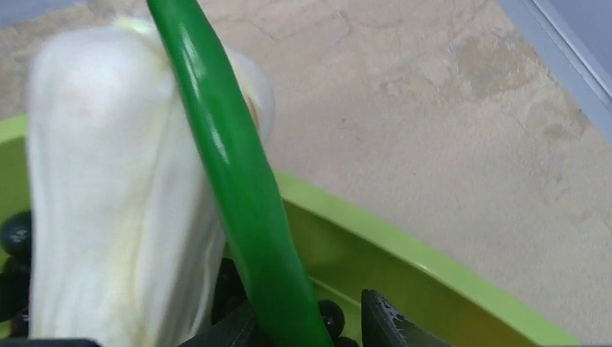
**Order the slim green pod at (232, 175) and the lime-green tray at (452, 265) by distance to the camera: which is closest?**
the slim green pod

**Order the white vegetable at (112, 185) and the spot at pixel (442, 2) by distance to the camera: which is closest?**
the white vegetable at (112, 185)

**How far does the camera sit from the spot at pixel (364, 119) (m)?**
about 0.24 m

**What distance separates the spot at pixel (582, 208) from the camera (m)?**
about 0.22 m

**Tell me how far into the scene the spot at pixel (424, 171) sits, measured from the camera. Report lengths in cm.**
about 23 cm

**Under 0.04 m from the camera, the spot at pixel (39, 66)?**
no

